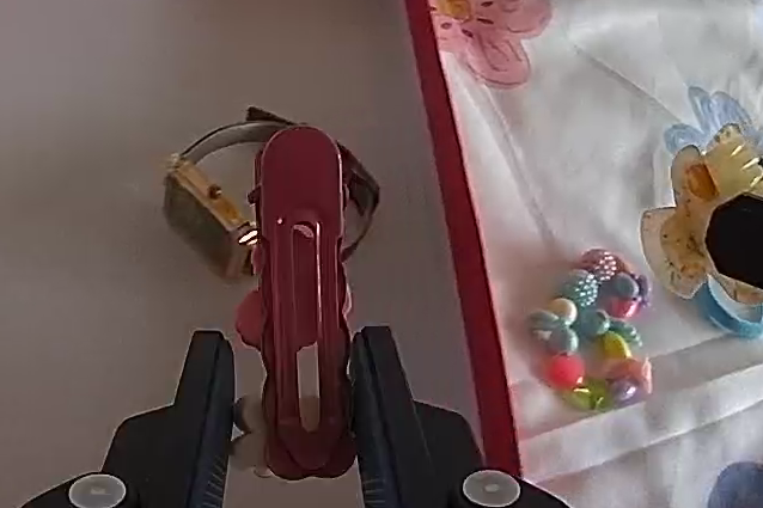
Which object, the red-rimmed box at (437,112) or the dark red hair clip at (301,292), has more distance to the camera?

The red-rimmed box

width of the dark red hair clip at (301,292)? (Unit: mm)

15 millimetres

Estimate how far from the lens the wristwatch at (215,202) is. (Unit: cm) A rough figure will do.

20 centimetres

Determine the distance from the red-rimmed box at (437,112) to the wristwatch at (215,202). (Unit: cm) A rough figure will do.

8 centimetres

